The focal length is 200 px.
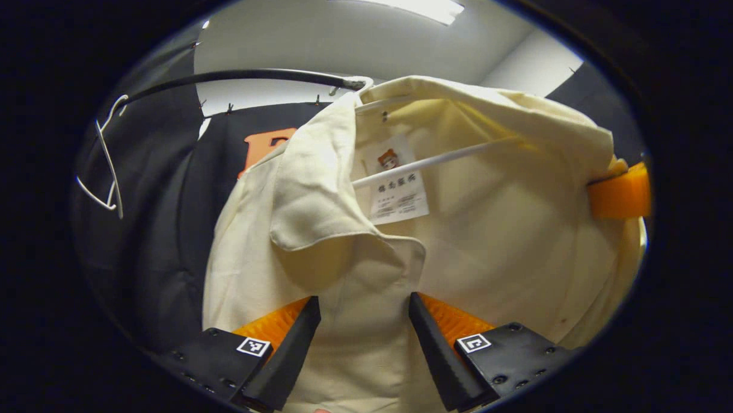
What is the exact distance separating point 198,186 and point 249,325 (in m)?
0.940

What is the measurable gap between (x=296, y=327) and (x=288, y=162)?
138mm

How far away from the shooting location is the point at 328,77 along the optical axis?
0.198 metres

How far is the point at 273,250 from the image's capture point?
0.458ft

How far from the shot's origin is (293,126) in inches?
33.79

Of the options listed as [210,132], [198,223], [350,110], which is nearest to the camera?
[350,110]

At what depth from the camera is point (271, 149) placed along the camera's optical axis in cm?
77.6

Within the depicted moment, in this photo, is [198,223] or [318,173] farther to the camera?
[198,223]

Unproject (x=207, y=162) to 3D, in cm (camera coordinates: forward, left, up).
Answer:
(70.1, 79.8, 25.4)

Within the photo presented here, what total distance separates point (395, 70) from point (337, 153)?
94.10 inches

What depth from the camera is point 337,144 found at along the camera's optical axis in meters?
0.152

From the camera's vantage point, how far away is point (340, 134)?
158 millimetres

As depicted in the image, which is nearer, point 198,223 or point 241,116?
point 198,223

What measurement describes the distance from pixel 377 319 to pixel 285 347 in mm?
80

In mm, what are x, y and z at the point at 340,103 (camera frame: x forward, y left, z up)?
(178, 28, 125)

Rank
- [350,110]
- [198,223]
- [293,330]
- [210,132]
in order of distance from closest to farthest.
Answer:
[293,330], [350,110], [198,223], [210,132]

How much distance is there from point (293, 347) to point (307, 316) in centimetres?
3.3

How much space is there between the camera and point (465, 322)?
0.280 feet

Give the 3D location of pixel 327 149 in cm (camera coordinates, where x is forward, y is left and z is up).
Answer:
(15.1, 3.2, 5.4)

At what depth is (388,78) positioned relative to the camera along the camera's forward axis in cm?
184.6

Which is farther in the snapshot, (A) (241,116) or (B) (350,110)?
(A) (241,116)

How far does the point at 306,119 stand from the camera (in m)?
0.898

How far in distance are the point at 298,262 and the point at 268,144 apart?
856 mm
